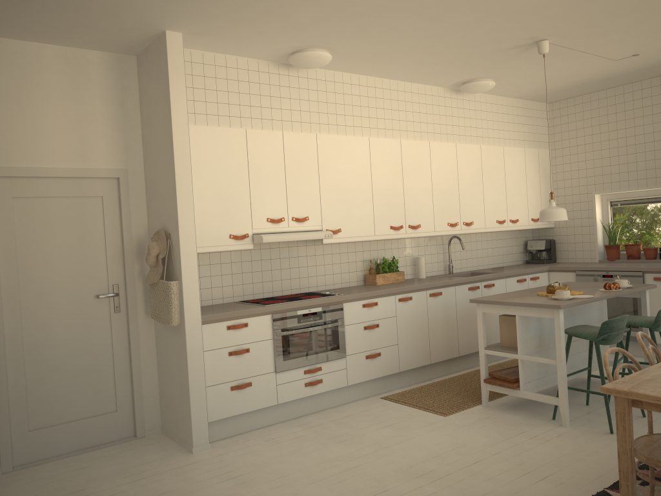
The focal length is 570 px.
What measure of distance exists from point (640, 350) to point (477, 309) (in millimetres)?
2460

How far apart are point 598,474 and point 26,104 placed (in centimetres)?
430

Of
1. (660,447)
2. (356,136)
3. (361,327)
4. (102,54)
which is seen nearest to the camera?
(660,447)

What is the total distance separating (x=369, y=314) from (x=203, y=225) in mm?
1637

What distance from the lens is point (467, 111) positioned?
20.2 feet

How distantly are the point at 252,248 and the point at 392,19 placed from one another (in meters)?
2.00

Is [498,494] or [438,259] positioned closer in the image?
[498,494]

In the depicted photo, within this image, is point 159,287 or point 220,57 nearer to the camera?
point 159,287

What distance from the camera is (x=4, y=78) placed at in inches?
151

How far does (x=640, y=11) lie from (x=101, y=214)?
164 inches

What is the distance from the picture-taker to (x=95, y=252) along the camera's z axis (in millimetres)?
4198

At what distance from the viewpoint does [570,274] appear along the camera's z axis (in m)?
6.37

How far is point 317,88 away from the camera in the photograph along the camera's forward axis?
499 cm

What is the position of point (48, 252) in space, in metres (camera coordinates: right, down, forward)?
(-1.98, 0.06, 4.01)

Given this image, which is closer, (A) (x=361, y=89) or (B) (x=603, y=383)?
(B) (x=603, y=383)

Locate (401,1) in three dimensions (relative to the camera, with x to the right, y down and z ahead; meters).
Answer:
(0.45, -1.54, 3.65)

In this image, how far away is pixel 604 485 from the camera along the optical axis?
3.09 metres

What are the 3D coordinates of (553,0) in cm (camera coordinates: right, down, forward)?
(148, -161, 379)

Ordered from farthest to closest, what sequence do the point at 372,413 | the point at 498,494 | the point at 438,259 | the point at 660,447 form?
the point at 438,259
the point at 372,413
the point at 498,494
the point at 660,447

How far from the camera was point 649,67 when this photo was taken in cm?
566

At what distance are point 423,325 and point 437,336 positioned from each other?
214mm

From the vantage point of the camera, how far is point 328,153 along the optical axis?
503 centimetres

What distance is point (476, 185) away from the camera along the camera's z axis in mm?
6214
